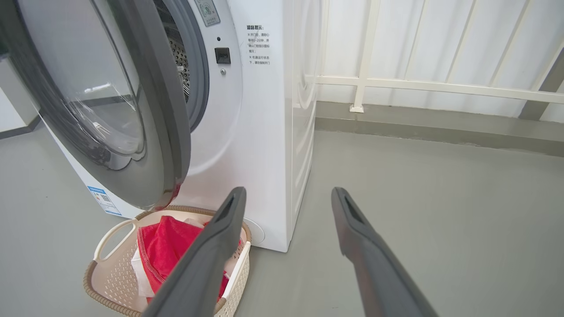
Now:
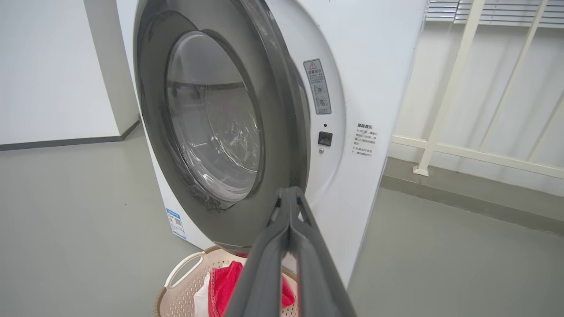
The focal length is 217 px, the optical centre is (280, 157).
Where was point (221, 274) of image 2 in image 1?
[150, 231]
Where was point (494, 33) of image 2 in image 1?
out of view
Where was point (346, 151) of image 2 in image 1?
[244, 63]
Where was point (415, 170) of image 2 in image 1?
[351, 108]
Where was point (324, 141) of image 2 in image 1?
[223, 59]
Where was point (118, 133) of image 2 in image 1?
[23, 123]
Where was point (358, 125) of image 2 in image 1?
[248, 27]
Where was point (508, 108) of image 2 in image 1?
[426, 35]
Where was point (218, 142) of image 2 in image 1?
[118, 93]
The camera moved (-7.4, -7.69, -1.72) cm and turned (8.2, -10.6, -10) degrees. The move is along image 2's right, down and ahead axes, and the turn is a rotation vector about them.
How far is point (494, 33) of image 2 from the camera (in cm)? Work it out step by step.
Match in image 1: out of view, so can't triangulate
Depth by eye ~ 83.3 cm
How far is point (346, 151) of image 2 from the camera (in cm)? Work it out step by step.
Match in image 1: (244, 63)
Lens distortion: small
With the camera's turn undone = (244, 63) rotated by (-8.2, 10.6, 10) degrees = (298, 97)
Disparity in y = 97 - 151 = -54 px
Pixels from centre = 97 - 157 = -60 px
Depth = (focal length * move down - pixels from centre * move ahead) / disparity = (217 * (-7.69) - (-60) * (-1.72)) / (-54) = (-1668.73 - 103.2) / (-54) = -1771.93 / (-54) = 32.8 cm
